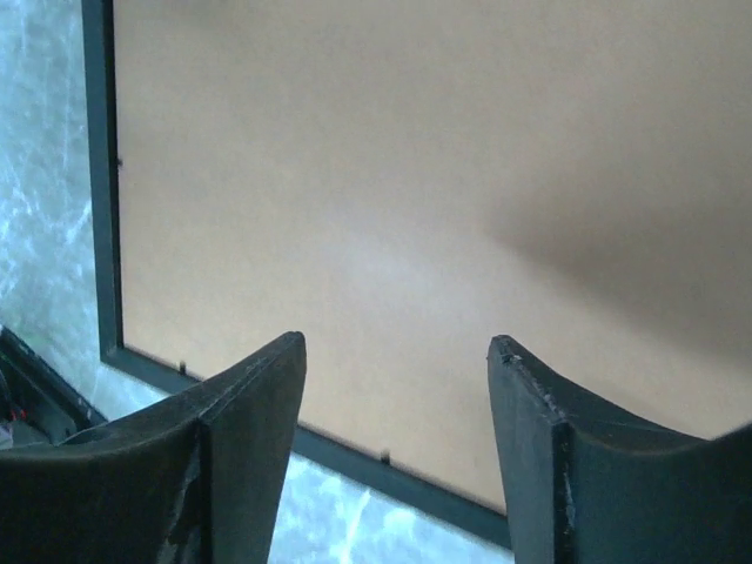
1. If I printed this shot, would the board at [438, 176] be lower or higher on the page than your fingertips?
higher
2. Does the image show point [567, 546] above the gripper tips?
no
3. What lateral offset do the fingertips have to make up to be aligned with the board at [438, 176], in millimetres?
right by 15 millimetres
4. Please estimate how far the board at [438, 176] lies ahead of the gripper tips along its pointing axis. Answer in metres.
0.089 metres
